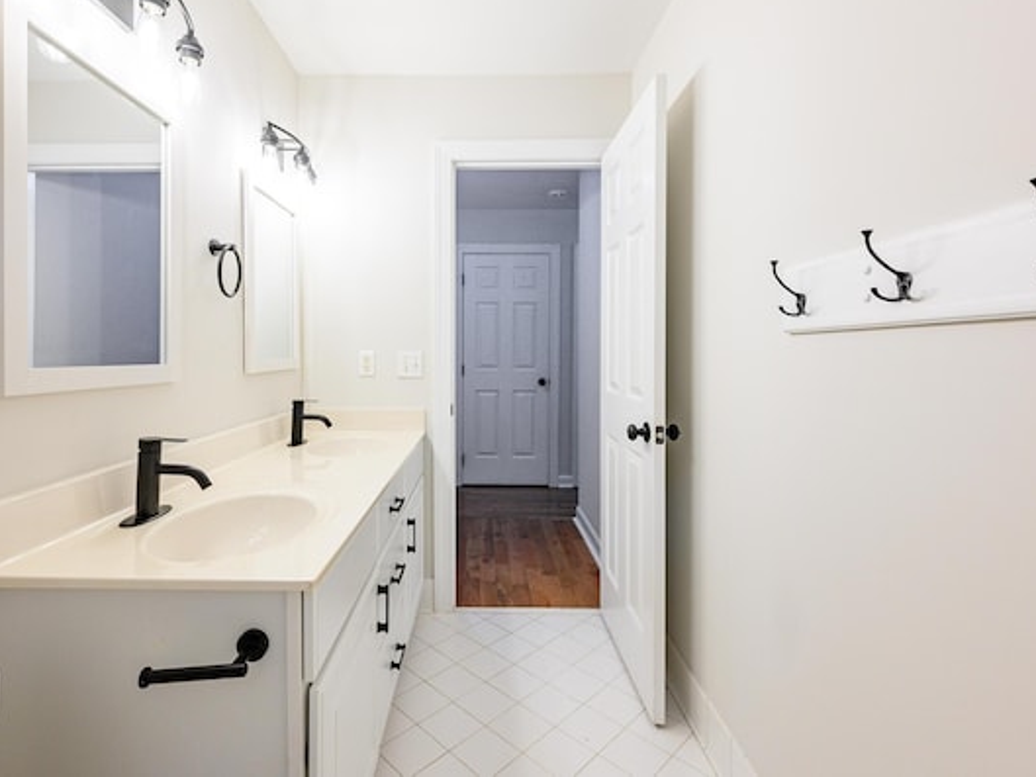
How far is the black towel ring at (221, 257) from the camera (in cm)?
162.8
